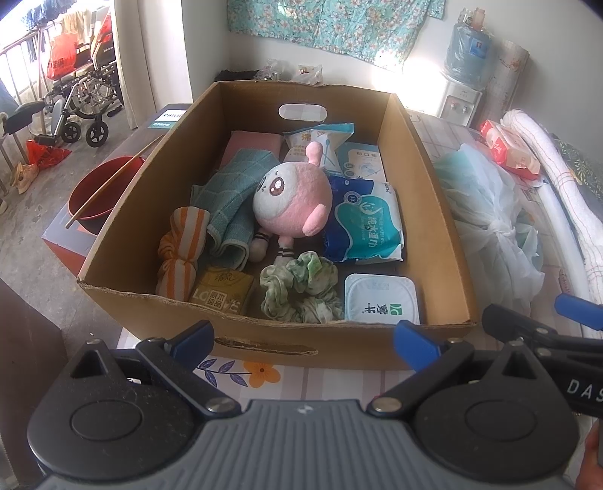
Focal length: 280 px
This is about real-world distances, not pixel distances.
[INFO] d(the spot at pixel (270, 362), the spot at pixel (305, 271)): 9.2 centimeters
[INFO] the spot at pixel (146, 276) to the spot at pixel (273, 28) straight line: 189.5 centimeters
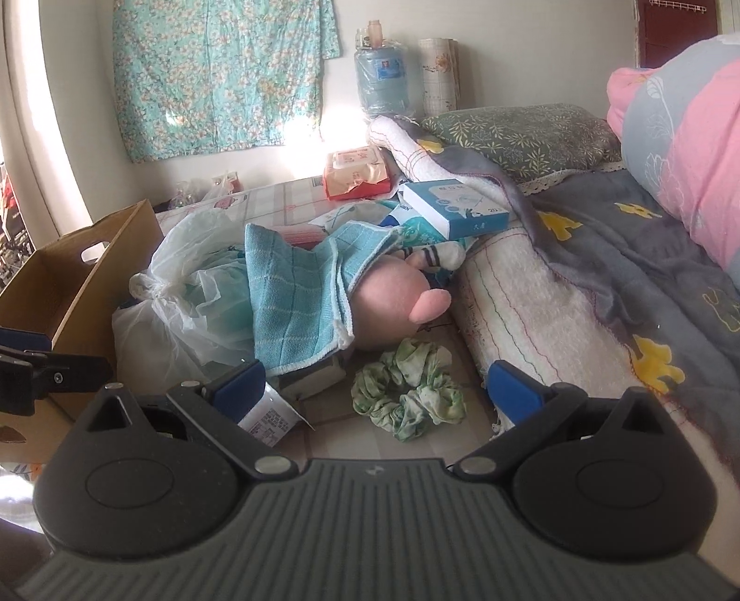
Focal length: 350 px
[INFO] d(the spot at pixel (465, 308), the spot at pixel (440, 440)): 12.7 centimeters
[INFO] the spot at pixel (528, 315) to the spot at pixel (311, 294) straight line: 18.7 centimeters
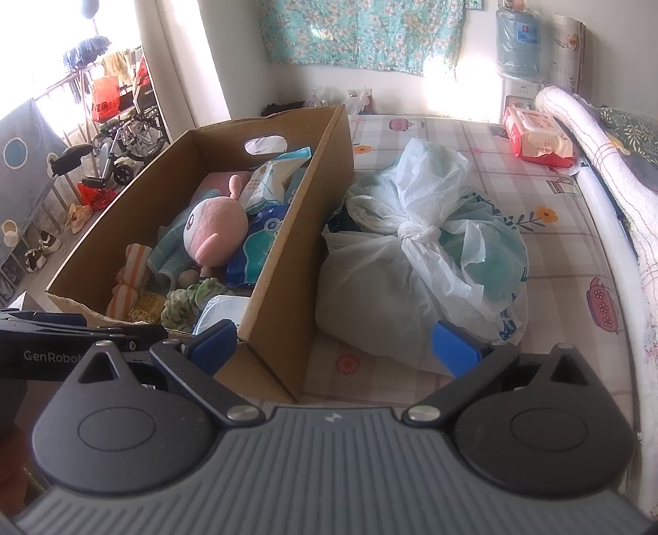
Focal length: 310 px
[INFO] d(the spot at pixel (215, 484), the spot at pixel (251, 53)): 209.4 centimeters
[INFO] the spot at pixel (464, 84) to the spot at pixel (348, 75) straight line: 74.1 centimeters
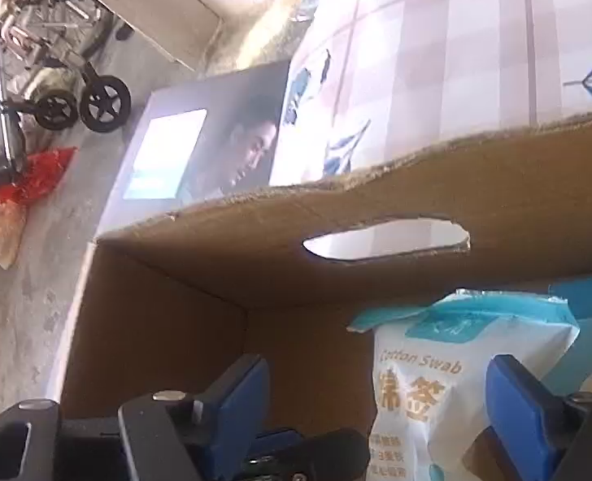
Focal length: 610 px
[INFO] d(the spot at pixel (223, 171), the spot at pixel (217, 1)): 118.0 centimeters
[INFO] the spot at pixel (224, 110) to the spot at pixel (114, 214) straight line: 16.8 centimeters
